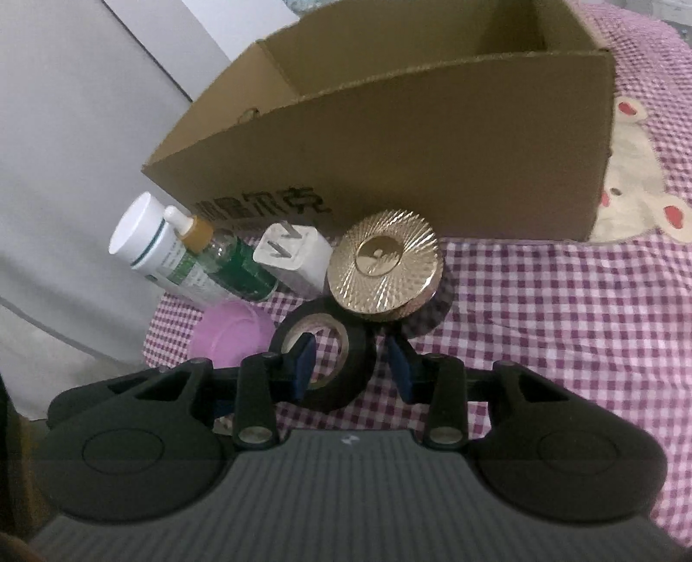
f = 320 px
Would the white canister have to move leftward in the image to sit directly above or below the gold-lidded jar?
=> no
In image coordinates where y increases downward, which object has the smaller y value: the pink lid or the white canister?
=> the white canister
Counting the white canister and the gold-lidded jar, how many lie further right in the image than the gold-lidded jar: one or none?
=> none
If a ripple spread out evenly in all directions from the camera, which object would it pass second, the gold-lidded jar or the pink lid?
=> the pink lid
With depth measured from the camera, does `depth(the pink lid) < depth(the black tape roll)` hold?
=> no
Would the pink lid be cut away before the middle if you cropped the photo bit by bit from its left side?
=> yes
